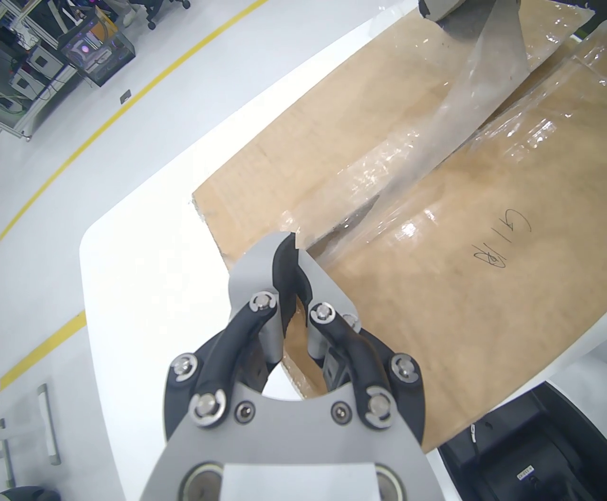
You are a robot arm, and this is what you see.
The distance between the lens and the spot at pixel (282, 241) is 12 centimetres.
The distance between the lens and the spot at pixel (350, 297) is 13 centimetres.
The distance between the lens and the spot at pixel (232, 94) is 136 centimetres.
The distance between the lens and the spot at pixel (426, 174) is 13 centimetres.
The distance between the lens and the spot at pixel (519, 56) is 13 centimetres.
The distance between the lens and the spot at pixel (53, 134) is 203 centimetres.
